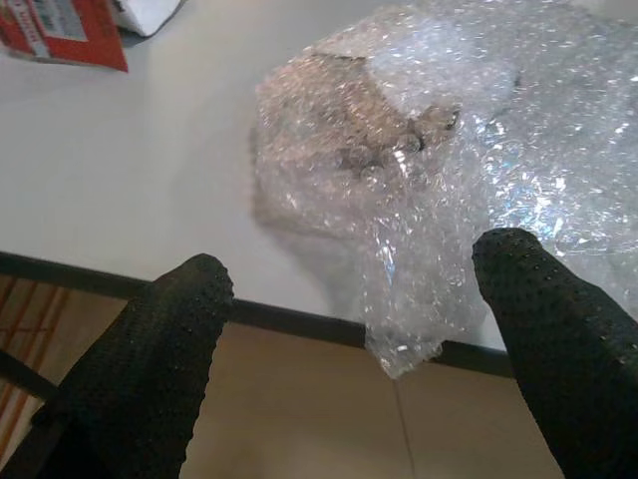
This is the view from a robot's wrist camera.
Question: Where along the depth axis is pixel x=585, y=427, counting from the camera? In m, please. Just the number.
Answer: 0.063

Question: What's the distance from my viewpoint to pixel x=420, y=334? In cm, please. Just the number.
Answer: 10.7

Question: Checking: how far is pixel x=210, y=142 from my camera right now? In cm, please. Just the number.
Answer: 17.8

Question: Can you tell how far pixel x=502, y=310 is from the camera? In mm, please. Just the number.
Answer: 86

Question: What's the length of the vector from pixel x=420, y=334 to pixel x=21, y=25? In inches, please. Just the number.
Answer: 9.2

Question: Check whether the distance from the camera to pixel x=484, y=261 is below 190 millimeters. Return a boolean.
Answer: true

